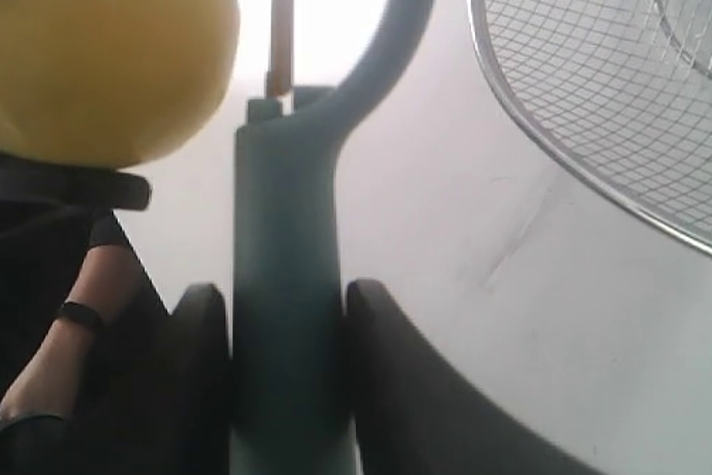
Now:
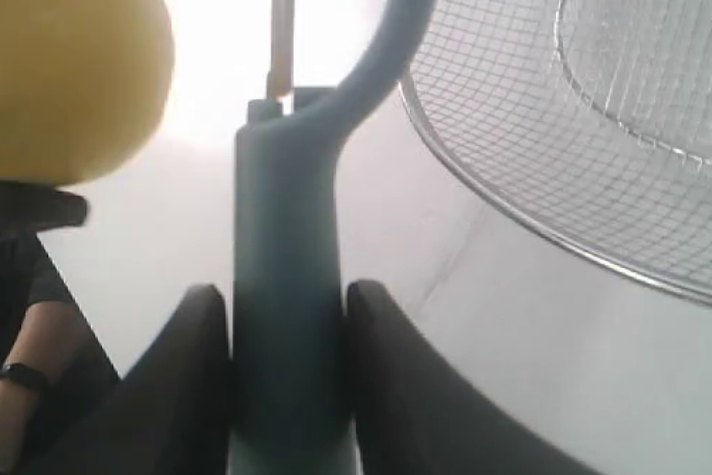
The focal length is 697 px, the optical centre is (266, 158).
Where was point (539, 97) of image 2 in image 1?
[632, 53]
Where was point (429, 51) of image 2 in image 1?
[508, 1]
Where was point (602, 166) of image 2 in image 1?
[701, 135]
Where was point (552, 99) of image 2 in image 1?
[646, 57]
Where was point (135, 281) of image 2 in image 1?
[194, 235]
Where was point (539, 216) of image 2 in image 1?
[628, 190]
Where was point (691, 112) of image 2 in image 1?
out of view
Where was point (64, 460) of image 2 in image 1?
on the gripper
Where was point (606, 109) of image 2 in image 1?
[709, 70]
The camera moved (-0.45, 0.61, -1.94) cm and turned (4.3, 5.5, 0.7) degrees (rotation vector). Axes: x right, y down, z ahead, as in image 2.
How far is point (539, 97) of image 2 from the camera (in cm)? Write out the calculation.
In image 1: (632, 53)
Lens distortion: small
Without the rotation = (632, 53) rotated by (-4.3, -5.5, -0.7) degrees = (547, 106)
Disparity in y = 106 − 97 = 9 px, too small to triangulate
Depth ≈ 33.2 cm
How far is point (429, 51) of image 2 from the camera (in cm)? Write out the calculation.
In image 1: (508, 1)
Lens distortion: small
Without the rotation = (508, 1) rotated by (-4.3, -5.5, -0.7) degrees = (431, 56)
Disparity in y = 56 − 51 = 5 px, too small to triangulate
Depth ≈ 36.9 cm
